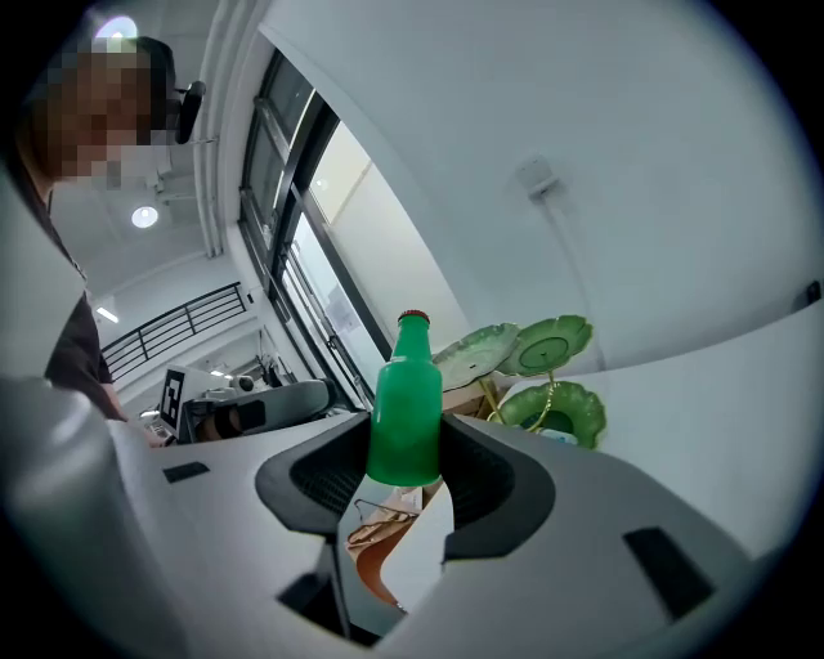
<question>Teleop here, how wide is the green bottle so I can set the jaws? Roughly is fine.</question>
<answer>approximately 0.03 m</answer>
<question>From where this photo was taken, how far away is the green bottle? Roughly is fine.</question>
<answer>approximately 0.09 m</answer>
